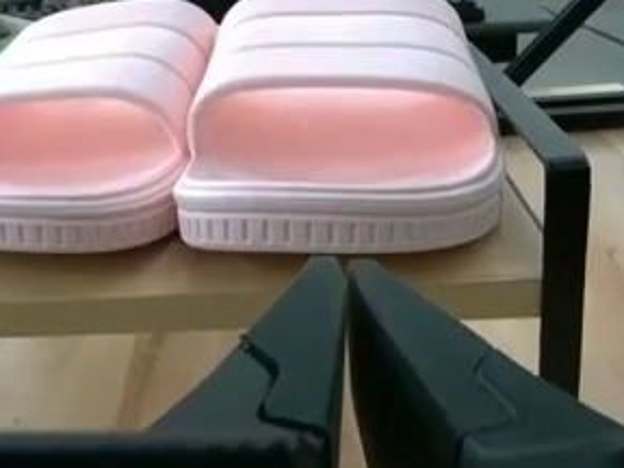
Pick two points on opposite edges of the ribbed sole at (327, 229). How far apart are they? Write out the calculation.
Physical size ≈ 9.6 cm
Edge pixels: (184, 237), (499, 220)
Apparent size = sqrt((499 - 184)^2 + (237 - 220)^2) = 315 px
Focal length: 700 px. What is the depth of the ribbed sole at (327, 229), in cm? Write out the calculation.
Distance from the camera = focal length * physical size / apparent size = 700 * 9.6 / 315 = 21.3 cm
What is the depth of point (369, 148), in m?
0.219
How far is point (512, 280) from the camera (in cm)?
19.7
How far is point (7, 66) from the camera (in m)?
0.267
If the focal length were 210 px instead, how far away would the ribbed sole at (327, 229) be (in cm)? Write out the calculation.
Distance from the camera = focal length * physical size / apparent size = 210 * 9.6 / 315 = 6.4 cm
